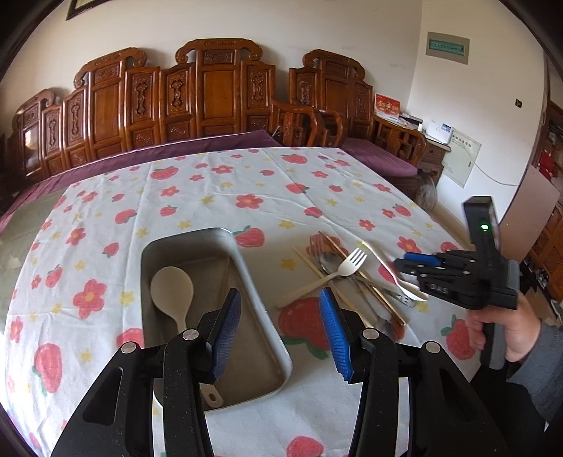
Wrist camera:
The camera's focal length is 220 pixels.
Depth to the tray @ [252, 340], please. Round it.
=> 22 centimeters
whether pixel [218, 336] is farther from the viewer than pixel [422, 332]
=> no
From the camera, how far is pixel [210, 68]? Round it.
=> 91 centimeters
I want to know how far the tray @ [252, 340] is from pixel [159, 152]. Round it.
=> 105 centimeters
